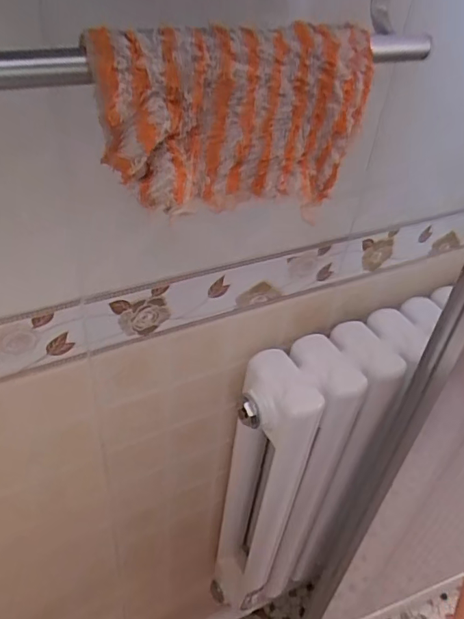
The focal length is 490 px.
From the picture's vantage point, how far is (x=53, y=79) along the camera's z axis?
0.733 ft

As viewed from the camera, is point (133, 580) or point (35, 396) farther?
point (133, 580)

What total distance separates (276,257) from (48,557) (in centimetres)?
49.6

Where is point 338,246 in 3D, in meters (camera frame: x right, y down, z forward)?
(0.122, -0.072, 0.562)

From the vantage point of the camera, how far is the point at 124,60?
0.224 m

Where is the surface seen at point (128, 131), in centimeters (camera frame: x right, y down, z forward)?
(-5.1, -8.8, 24.2)

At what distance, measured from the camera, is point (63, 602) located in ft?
2.470

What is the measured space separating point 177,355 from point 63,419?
0.133 metres

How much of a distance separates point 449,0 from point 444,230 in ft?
0.910

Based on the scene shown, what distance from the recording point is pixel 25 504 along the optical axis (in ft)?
1.812

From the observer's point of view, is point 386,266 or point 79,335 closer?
point 79,335

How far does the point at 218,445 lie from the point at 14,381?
1.061 ft

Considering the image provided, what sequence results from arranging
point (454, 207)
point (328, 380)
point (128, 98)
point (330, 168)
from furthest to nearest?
point (454, 207) > point (328, 380) > point (330, 168) > point (128, 98)

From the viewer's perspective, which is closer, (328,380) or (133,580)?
(328,380)

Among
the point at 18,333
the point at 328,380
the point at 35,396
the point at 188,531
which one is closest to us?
the point at 18,333

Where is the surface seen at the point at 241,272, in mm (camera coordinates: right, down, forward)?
(10, -38, 504)

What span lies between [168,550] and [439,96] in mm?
767

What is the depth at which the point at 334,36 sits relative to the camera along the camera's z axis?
277 mm

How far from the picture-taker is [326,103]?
0.952 feet

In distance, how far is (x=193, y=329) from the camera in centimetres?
52.1

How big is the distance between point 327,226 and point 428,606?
1.085 meters

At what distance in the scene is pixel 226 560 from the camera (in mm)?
865

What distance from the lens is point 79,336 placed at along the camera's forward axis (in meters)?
0.449
